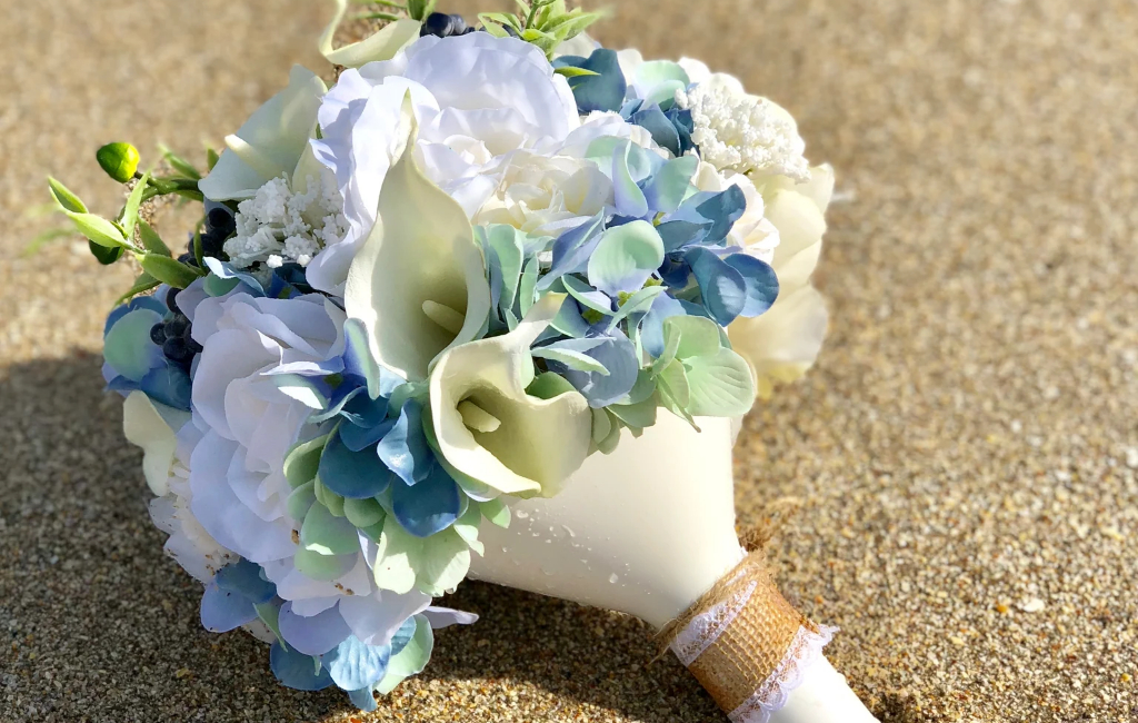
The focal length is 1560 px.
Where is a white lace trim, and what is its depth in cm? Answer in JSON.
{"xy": [709, 626], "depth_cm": 59.0}
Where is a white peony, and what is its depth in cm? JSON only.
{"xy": [449, 119], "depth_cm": 52.8}
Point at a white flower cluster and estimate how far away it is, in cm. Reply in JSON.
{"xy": [744, 130], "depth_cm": 57.4}
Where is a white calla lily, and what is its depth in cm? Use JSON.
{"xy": [417, 271], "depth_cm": 51.5}
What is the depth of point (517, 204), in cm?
52.7
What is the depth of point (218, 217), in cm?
56.8
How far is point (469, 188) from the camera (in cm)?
51.7
